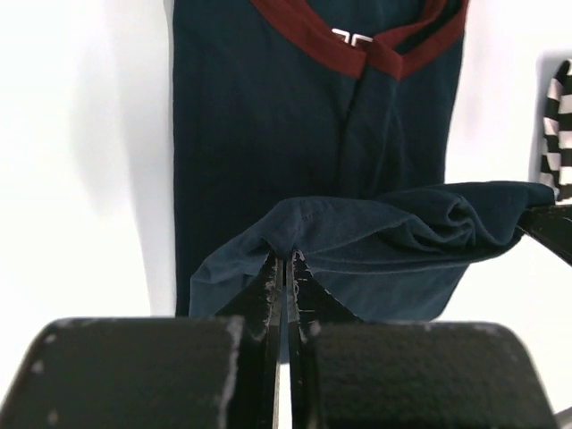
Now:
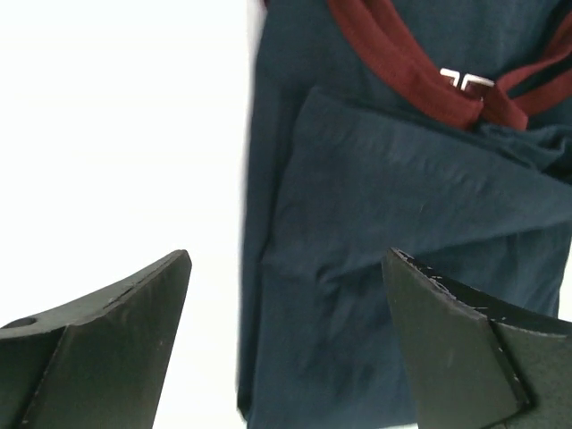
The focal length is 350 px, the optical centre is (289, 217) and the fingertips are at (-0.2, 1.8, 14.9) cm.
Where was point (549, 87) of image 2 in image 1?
[424, 45]
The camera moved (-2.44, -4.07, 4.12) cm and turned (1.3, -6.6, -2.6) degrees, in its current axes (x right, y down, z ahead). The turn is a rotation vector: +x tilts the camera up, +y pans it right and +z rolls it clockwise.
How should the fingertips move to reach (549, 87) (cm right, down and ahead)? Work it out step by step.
In image 1: (424, 45)
Lens distortion: small
Corrected for the turn = (424, 45) rotated by (-1.3, 6.6, 2.6) degrees = (479, 53)
Disparity in x = 479 - 549 = -70 px
Pixels from centre = 479 - 289 = 190 px
Depth = (focal length * move right - pixels from centre * move ahead) / disparity = (350 * (-2.44) - 190 * 4.12) / (-70) = (-854 - 782.8) / (-70) = -1636.8 / (-70) = 23.4 cm
Right of the camera ≈ 17.6 cm
Down from the camera ≈ -8.8 cm
From the fingertips = (right, down, depth) - fingertips = (17.6, -8.8, 23.4) - (-0.2, 1.8, 14.9) = (17.8, -10.6, 8.5) cm
Between the fingers? no
